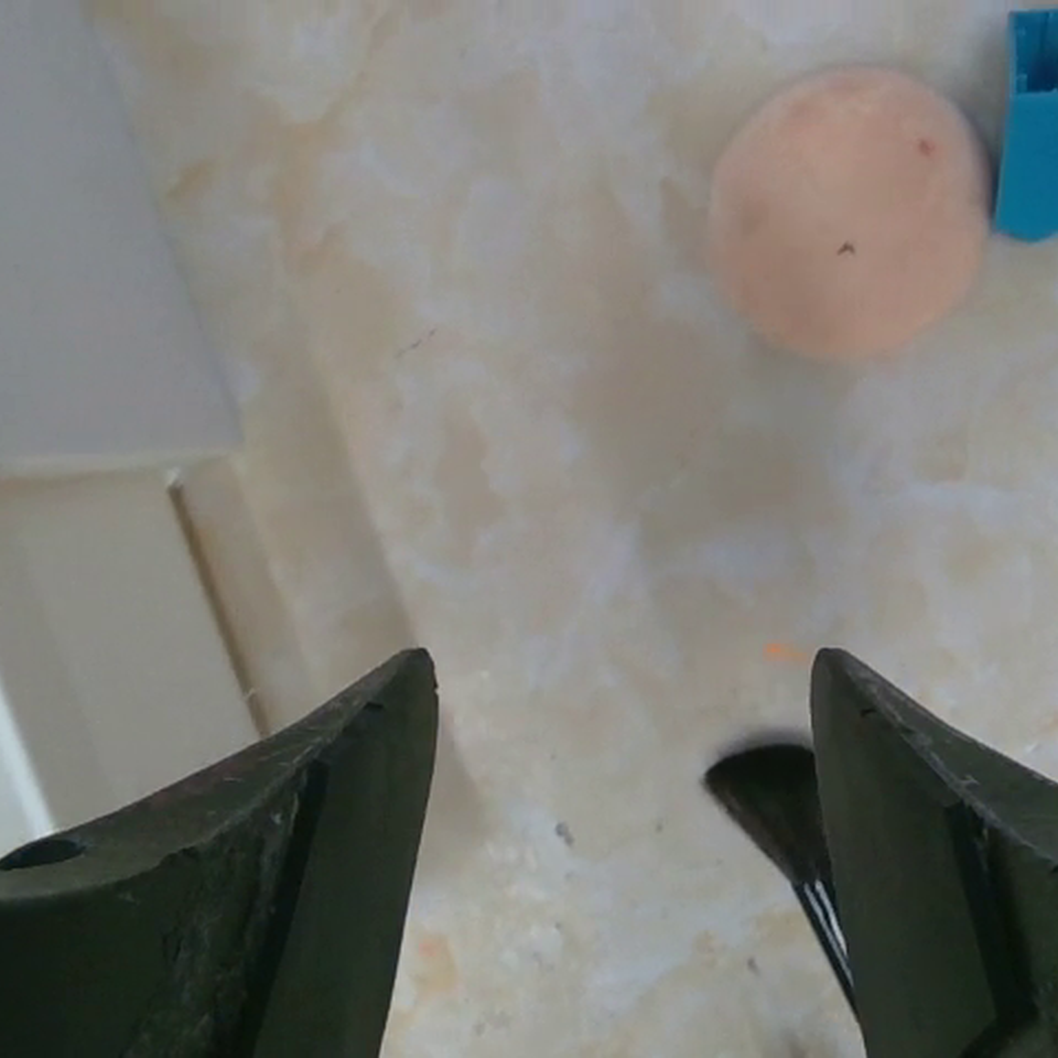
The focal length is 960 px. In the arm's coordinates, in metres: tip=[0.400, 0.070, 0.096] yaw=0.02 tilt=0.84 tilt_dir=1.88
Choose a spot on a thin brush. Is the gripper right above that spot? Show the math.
Thin brush: at (761, 781)
Where the gripper would land: (727, 601)
Error right in the picture ≈ 0.009 m
Error up in the picture ≈ -0.040 m
Picture right, in the arm's axes = (cos(yaw), sin(yaw)) = (cos(0.02), sin(0.02)) = (1.000, 0.020)
Picture up, in the arm's axes = (-sin(yaw), cos(yaw)) = (-0.020, 1.000)
Move = error right * picture right + error up * picture up = 0.009 * (1.000, 0.020) + (-0.040) * (-0.020, 1.000) = (0.010, -0.040) m
Target = tip + move = (0.400, 0.070) + (0.010, -0.040) = (0.410, 0.030) m
Distance to move = sqrt(0.010^2 + (-0.040)^2) = 0.041 m
Lined up (within 0.02 m)? 0.041 >= 0.02, so no
